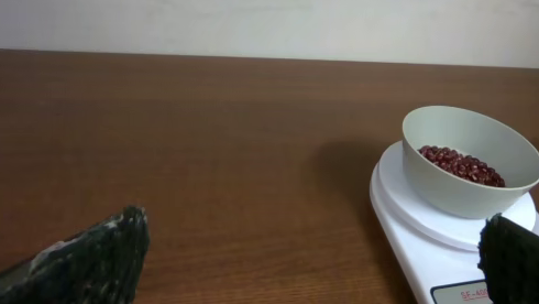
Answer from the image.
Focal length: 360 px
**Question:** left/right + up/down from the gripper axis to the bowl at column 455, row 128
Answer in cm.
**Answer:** Move the gripper 13.8 cm right and 10.8 cm down.

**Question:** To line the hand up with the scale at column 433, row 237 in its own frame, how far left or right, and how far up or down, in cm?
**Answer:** Shift 9.1 cm right and 14.7 cm down.

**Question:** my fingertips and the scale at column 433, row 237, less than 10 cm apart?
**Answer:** no

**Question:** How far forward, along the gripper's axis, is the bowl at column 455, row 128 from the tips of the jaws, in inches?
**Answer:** 9.7 in ahead.

